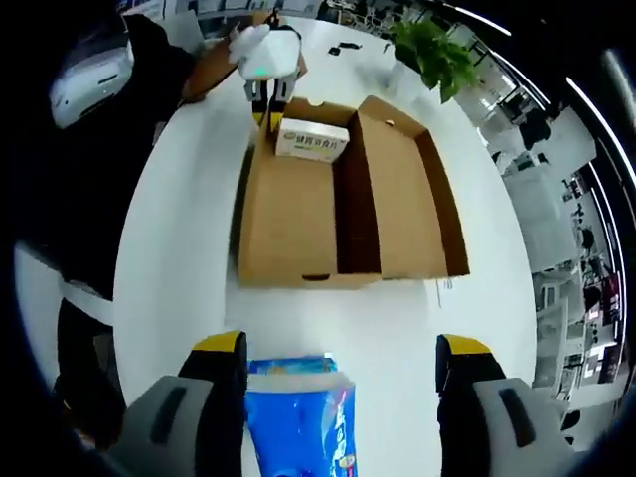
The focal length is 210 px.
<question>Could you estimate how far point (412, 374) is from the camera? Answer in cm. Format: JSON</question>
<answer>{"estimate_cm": 28.5}</answer>
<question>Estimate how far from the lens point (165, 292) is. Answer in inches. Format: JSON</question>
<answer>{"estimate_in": 8.6}</answer>
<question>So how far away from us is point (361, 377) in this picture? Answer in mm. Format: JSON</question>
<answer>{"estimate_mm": 263}</answer>
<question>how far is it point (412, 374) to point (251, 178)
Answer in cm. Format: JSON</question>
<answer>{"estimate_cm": 39.5}</answer>
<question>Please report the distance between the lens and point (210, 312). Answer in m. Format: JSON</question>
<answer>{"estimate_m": 0.234}</answer>
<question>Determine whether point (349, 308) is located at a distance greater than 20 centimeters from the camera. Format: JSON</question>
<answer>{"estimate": true}</answer>
